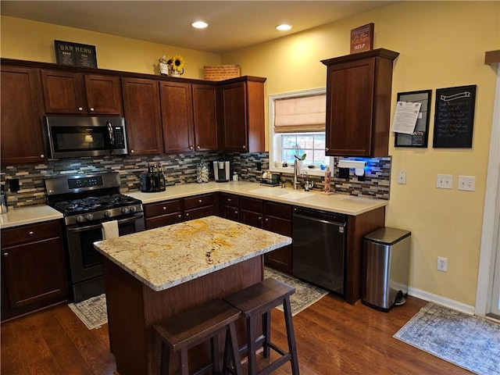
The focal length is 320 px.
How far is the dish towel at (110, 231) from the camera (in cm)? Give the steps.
Edge pixels: (110, 221), (110, 238)
True size ≈ 17.0 cm
Size in pixels = 238 - 221 = 17 px
Depth = focal length · true size / size in pixels = 320 · 17.0 / 17 = 320.0 cm
